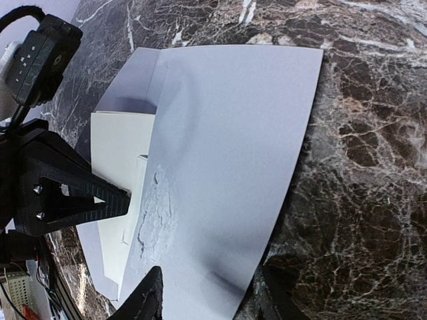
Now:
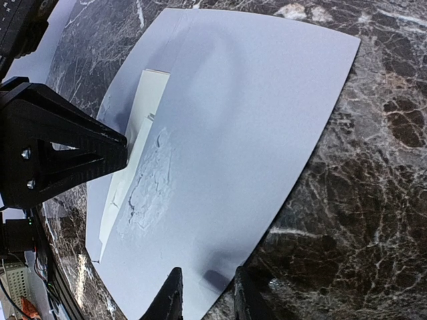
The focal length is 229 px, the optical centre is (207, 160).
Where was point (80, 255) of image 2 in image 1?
[80, 264]
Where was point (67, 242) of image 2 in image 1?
[68, 251]
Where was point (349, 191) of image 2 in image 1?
[307, 206]
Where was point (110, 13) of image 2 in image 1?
[104, 34]
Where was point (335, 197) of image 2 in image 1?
[294, 211]
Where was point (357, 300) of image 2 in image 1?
[318, 303]
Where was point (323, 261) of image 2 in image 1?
[285, 267]
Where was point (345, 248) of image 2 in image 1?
[304, 256]
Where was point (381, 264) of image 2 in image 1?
[338, 271]
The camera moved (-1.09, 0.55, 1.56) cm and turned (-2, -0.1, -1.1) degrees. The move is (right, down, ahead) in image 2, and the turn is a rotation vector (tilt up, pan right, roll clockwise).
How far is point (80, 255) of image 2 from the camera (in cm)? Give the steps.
Same point in image 1: (80, 264)
Lens distortion: too large to triangulate
Depth ≈ 20.4 cm
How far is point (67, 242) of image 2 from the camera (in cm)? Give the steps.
Same point in image 1: (68, 251)
Lens distortion: too large to triangulate
Depth ≈ 23.0 cm
